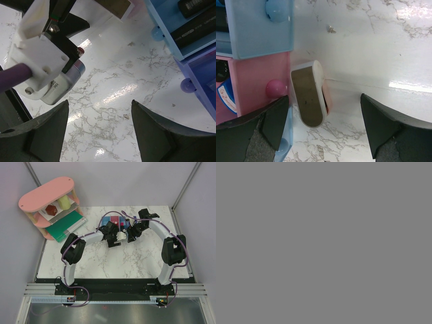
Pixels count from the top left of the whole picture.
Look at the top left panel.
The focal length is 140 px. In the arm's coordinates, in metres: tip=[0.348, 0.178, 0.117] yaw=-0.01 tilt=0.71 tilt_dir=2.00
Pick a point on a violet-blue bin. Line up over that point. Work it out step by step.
Violet-blue bin: at (201, 69)
Going straight down, the gripper lands at: (120, 84)
Error right in the picture ≈ 0.116 m
Error up in the picture ≈ 0.031 m
Picture right, in the arm's axes = (cos(yaw), sin(yaw)) = (cos(-0.01), sin(-0.01)) = (1.000, -0.010)
Picture up, in the arm's axes = (-sin(yaw), cos(yaw)) = (0.010, 1.000)
Move = error right * picture right + error up * picture up = 0.116 * (1.000, -0.010) + 0.031 * (0.010, 1.000) = (0.116, 0.030) m
Target = tip + move = (0.348, 0.178) + (0.116, 0.030) = (0.464, 0.208) m
Distance to move = sqrt(0.116^2 + 0.030^2) = 0.120 m
Already lined up (within 0.02 m)? 0.120 >= 0.02, so no
